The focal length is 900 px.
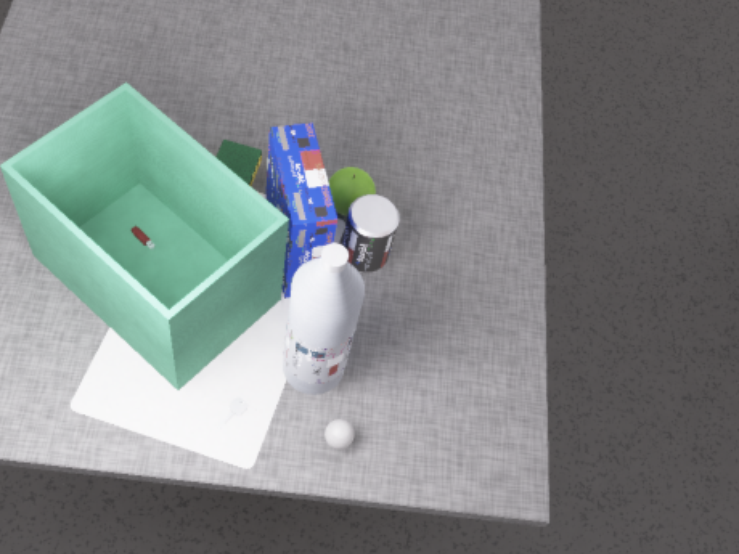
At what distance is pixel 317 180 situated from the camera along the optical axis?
1191 mm

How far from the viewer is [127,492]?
1.979 meters

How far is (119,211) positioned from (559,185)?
1.510 m

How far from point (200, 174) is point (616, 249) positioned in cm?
154.8

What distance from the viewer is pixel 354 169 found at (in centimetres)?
138.1

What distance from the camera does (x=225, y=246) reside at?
1316mm

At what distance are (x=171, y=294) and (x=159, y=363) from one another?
132 millimetres

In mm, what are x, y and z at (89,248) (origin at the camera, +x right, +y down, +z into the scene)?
(-335, -35, 1083)

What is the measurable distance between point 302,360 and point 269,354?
12.4cm

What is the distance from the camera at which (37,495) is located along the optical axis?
195.2 centimetres

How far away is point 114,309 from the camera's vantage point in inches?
46.69

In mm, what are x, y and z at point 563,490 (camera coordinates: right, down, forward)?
(454, 501, 2109)

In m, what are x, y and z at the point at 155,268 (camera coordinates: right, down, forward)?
(-0.313, -0.012, 1.321)

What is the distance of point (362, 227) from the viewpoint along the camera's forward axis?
127.9 centimetres

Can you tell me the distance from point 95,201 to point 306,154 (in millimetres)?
341

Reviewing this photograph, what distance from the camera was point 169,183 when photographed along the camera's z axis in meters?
1.309

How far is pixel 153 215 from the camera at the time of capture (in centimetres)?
136.5
